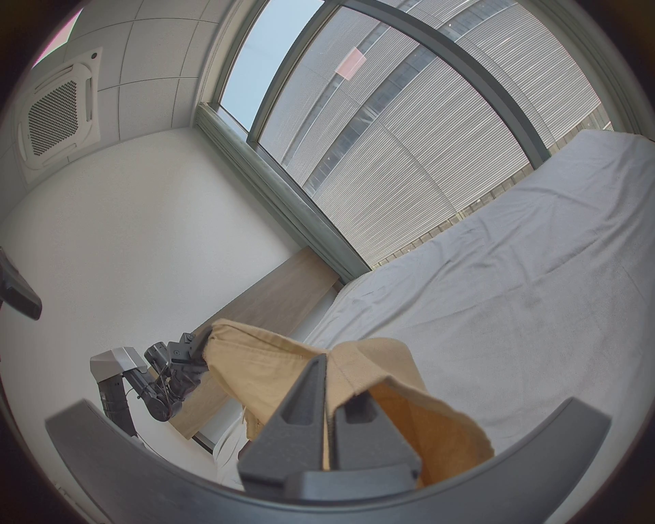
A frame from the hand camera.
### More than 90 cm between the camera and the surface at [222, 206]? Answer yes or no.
Yes.

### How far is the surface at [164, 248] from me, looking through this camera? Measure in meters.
Approx. 0.922 m.

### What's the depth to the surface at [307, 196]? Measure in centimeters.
Approx. 148.7 cm.

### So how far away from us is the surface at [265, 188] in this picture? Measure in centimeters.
Approx. 139.5 cm.

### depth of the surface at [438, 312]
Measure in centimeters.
Approx. 44.7 cm.

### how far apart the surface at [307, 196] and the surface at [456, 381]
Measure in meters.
Approx. 1.533 m.

